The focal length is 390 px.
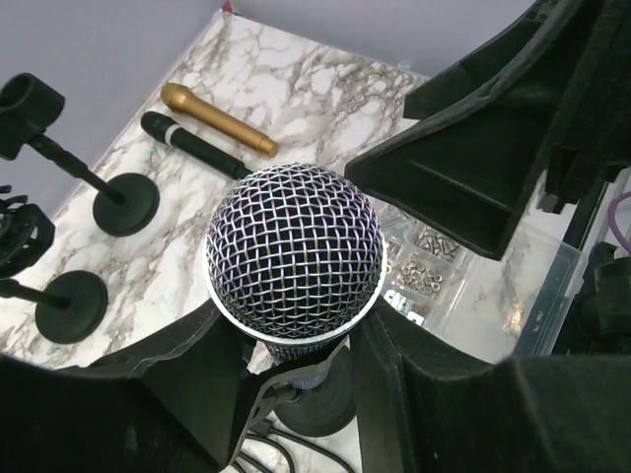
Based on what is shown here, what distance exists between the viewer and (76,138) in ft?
2.07

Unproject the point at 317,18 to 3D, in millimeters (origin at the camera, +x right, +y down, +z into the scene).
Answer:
(0, -402, 691)

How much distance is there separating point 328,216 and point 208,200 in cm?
54.3

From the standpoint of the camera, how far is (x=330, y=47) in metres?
0.68

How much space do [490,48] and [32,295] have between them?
581mm

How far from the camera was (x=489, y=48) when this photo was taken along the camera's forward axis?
0.21 metres

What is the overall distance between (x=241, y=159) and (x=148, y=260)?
0.704ft

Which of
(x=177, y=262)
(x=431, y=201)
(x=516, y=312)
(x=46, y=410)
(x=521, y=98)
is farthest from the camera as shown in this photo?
(x=177, y=262)

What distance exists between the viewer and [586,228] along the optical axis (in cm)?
50.8

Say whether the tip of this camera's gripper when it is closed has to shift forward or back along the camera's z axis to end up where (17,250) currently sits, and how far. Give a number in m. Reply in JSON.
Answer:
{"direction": "forward", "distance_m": 0.253}

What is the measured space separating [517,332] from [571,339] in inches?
2.34

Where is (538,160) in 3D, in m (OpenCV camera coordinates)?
(0.072, -0.026, 0.125)

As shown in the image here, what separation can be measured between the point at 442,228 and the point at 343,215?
8.1cm

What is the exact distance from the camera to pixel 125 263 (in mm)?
591

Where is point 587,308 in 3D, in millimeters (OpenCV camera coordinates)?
(316, 80, 449)

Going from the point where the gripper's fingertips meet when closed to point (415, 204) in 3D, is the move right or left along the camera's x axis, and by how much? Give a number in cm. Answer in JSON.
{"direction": "right", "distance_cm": 5.0}

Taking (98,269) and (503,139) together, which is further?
(98,269)

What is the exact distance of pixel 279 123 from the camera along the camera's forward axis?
0.64 m

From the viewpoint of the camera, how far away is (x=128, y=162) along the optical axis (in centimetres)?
66.0

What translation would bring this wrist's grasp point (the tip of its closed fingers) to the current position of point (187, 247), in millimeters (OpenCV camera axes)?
(-191, -9, 435)

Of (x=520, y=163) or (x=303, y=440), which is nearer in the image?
(x=303, y=440)

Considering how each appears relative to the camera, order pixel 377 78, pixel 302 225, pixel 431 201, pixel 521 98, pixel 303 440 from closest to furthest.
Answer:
pixel 303 440
pixel 302 225
pixel 521 98
pixel 431 201
pixel 377 78

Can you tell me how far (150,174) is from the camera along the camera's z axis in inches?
25.31

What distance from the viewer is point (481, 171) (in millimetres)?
150

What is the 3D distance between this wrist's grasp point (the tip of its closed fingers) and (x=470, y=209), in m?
0.08

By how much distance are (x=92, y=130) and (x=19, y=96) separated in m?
0.25

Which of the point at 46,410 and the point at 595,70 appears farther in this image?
the point at 595,70
